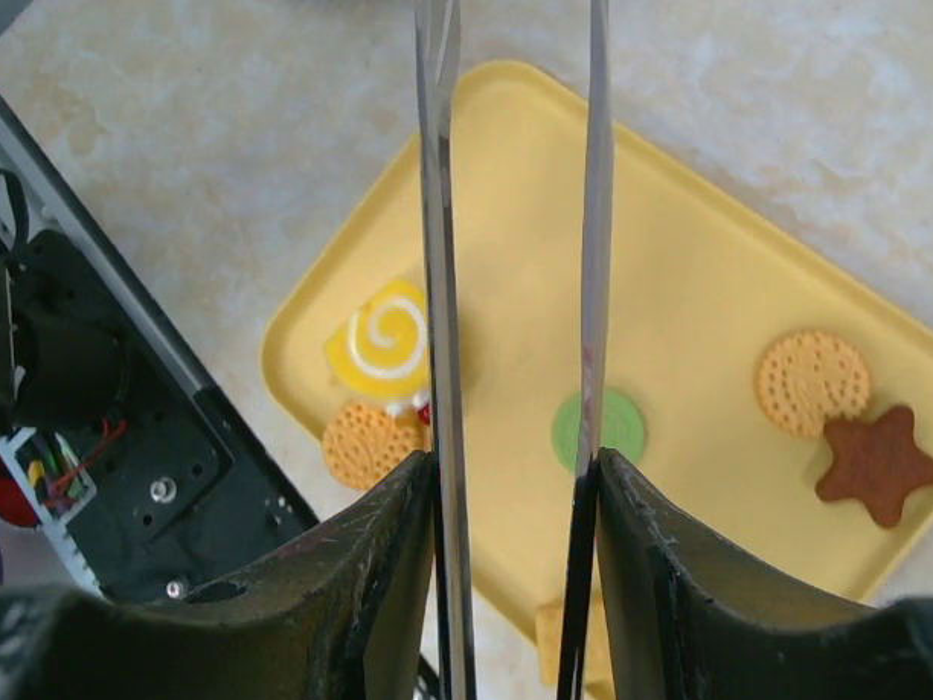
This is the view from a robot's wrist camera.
Tell me if the brown biscuit at <814, 374> would slide into a 7.2cm opening without touching the sides.

yes

Give me the depth of the brown biscuit at <814, 374>. (in centimeters)

29.0cm

